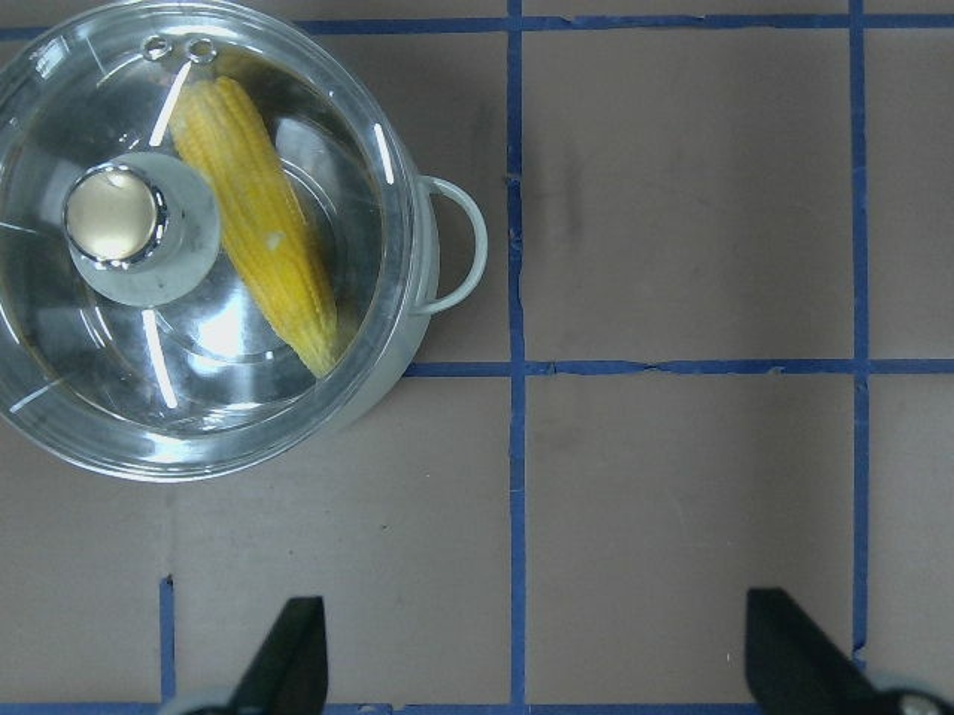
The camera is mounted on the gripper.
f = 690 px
In the photo, the lid is found to the left of the gripper.
From the lens, the lid is about 310 millimeters away.
As shown by the wrist cam, the gripper reaches the lid in aim by moving up.
